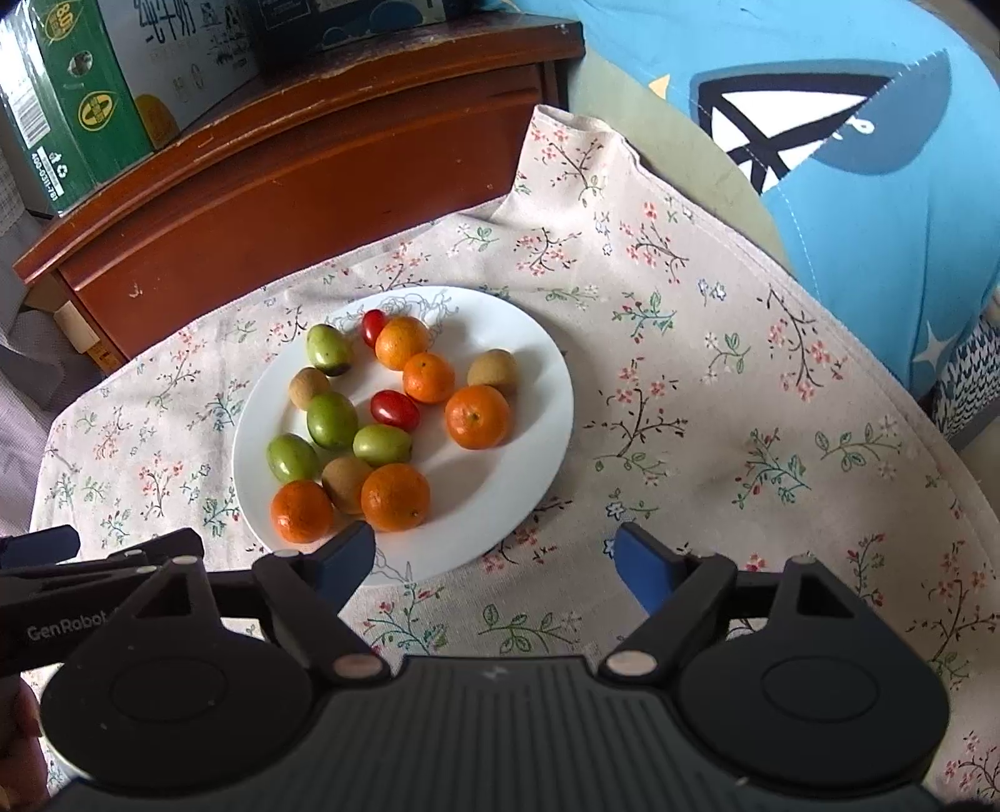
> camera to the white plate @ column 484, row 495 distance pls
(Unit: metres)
Its depth is about 0.224 metres.
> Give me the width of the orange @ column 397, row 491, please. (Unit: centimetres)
My estimate is 3.2 centimetres.
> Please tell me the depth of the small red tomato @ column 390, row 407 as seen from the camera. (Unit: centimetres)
That's 24.7 centimetres.
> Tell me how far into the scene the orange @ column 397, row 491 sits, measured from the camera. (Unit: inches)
It's about 8.0 inches away.
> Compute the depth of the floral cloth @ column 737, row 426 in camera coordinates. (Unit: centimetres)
Roughly 22.4 centimetres from the viewpoint.
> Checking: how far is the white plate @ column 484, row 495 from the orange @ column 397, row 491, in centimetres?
roughly 4.4 centimetres
